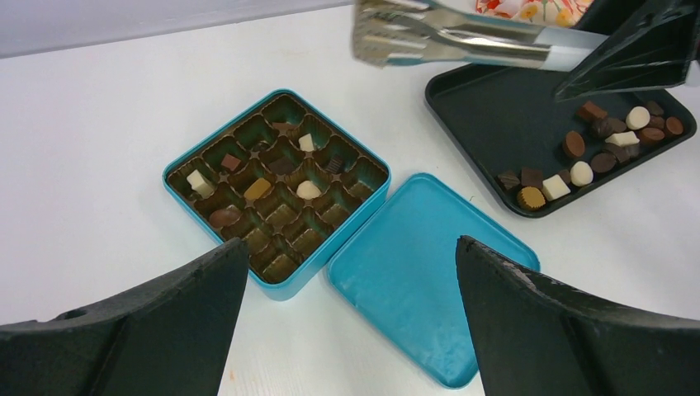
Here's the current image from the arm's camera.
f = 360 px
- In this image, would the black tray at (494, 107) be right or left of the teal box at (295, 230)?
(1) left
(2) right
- (2) right
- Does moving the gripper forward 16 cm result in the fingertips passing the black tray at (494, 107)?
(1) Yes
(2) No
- (2) No
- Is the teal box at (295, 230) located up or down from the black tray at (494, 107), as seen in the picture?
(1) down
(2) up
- (1) down
